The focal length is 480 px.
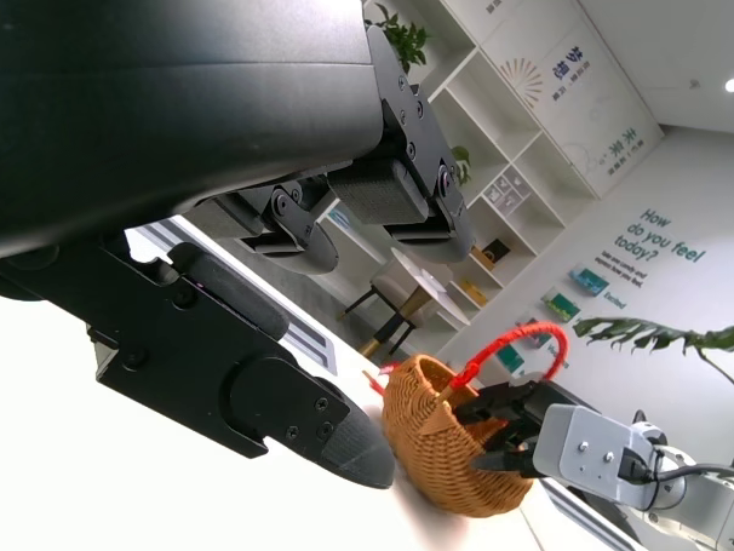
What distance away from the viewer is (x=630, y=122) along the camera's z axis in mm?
3643

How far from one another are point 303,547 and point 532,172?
3.97 meters

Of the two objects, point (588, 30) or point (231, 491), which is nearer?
point (231, 491)

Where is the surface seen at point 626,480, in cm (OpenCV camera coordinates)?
(18.0, 14.2, 32.5)

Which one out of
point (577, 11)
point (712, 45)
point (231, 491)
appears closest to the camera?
point (231, 491)

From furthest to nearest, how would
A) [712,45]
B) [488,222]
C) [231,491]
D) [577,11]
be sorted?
[488,222]
[577,11]
[712,45]
[231,491]

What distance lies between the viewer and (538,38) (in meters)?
3.35

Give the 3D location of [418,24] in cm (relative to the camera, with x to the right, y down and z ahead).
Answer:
(37.5, -182.9, 349.0)

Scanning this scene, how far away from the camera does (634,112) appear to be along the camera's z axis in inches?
142.48

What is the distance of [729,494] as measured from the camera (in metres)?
0.32

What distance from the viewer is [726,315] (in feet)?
8.61

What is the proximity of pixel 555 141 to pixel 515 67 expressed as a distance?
2.079ft

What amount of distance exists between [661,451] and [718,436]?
258.1cm

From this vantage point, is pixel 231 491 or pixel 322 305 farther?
pixel 322 305

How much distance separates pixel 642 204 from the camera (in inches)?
136.76

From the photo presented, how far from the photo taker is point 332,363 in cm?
61.6

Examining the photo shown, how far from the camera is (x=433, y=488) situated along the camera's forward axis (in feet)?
1.58

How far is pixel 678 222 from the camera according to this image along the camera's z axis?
3.17 meters

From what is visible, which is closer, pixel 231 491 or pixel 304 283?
pixel 231 491

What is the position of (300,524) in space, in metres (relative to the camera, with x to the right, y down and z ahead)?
(-0.047, 0.176, 0.336)

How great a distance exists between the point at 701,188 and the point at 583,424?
3627 millimetres

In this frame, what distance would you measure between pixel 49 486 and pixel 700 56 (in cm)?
372.4

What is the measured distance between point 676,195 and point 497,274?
1457 millimetres
